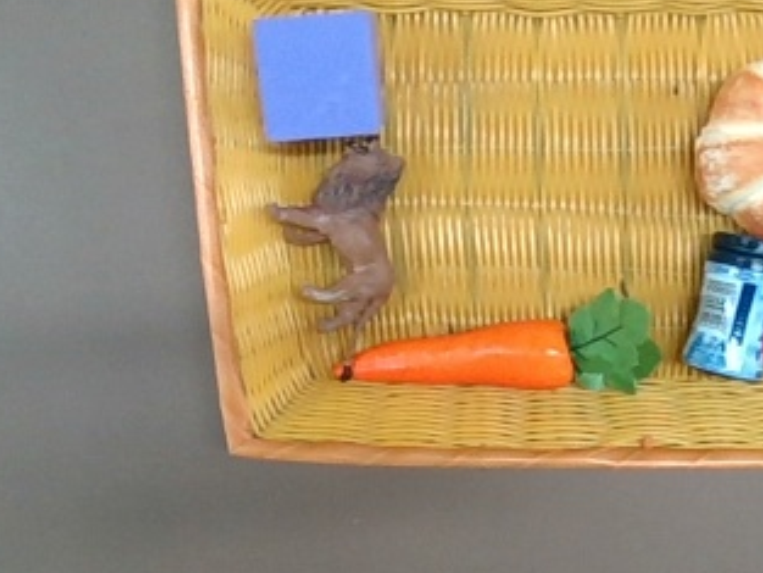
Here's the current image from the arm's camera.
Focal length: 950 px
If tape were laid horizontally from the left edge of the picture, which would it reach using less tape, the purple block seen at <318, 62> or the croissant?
the purple block
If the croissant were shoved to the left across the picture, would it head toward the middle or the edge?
the middle
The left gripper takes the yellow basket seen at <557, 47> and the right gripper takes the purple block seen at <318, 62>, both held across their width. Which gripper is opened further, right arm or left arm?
left arm
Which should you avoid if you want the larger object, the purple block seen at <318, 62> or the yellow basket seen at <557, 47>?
the purple block
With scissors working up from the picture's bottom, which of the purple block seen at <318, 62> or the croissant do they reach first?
the croissant
